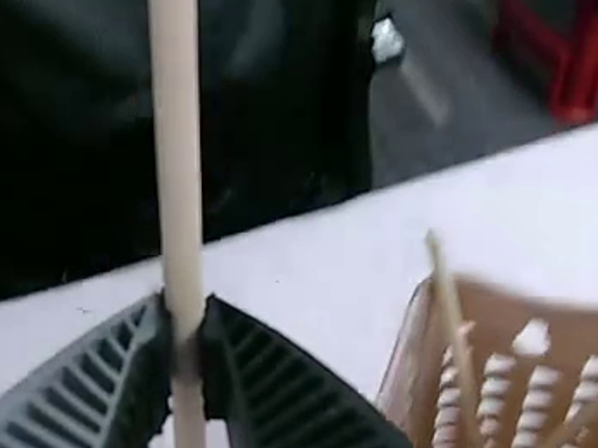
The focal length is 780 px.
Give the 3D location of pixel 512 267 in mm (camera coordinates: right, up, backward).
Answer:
(123, -25, -469)

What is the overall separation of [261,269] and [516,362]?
0.702ft

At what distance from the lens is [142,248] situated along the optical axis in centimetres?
82.5

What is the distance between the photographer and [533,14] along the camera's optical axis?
64.50 inches

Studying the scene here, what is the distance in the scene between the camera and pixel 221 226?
2.806 ft

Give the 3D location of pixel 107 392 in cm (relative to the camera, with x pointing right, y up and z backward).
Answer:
(-2.6, -2.3, -10.5)

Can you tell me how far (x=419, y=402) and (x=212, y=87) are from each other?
47.1 cm

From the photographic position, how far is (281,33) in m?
0.719

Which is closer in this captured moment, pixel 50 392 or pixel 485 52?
pixel 50 392

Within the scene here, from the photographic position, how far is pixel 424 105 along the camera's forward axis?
1.645 metres

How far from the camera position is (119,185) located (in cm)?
75.2

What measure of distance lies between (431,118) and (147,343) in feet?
5.093

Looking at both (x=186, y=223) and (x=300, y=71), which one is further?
(x=300, y=71)

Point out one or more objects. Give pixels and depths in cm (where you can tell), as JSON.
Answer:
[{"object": "basket", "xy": [486, 398], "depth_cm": 31.4}, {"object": "single held chopstick", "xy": [171, 18]}]

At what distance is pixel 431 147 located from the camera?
1.566 meters

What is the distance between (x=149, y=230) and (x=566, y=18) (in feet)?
4.016

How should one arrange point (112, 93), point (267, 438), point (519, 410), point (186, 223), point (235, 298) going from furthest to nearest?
point (112, 93) > point (235, 298) > point (519, 410) > point (186, 223) > point (267, 438)

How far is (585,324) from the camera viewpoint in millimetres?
271
